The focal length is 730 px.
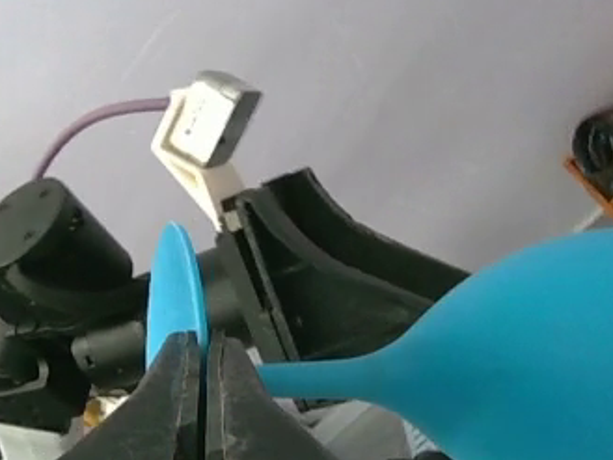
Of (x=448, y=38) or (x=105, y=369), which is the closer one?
(x=105, y=369)

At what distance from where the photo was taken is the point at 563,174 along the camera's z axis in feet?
2.573

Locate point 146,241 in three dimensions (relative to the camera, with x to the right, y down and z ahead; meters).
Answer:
(-0.178, 0.013, 0.798)

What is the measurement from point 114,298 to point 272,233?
0.323ft

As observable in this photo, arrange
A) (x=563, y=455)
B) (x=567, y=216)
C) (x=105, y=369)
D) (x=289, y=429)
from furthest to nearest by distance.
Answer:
(x=567, y=216) > (x=105, y=369) > (x=563, y=455) > (x=289, y=429)

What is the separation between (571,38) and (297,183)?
1.307 ft

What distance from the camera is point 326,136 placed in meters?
0.732

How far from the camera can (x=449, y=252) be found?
0.839 m

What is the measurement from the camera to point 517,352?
17.2 cm

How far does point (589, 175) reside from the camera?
68.2 centimetres

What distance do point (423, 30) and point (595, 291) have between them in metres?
0.536

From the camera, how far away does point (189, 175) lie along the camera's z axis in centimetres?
35.8

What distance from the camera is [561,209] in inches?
31.97

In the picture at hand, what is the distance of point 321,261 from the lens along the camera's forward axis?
320 millimetres

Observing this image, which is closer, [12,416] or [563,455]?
[563,455]

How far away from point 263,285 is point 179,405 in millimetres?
231

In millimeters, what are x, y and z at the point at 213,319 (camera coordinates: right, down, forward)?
(-46, 44, 358)

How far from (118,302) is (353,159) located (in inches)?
16.82

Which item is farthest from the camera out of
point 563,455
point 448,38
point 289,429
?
point 448,38

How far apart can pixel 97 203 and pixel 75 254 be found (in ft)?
1.443

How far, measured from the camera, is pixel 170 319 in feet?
0.548

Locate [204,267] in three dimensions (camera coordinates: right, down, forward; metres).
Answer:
(-0.052, 0.019, 0.368)
